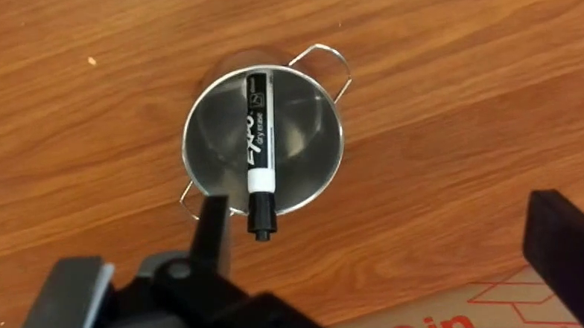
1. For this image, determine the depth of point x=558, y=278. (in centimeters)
14.2 centimetres
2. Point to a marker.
x=261, y=140
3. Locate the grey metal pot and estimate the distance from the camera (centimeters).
x=332, y=170, 33.5 centimetres
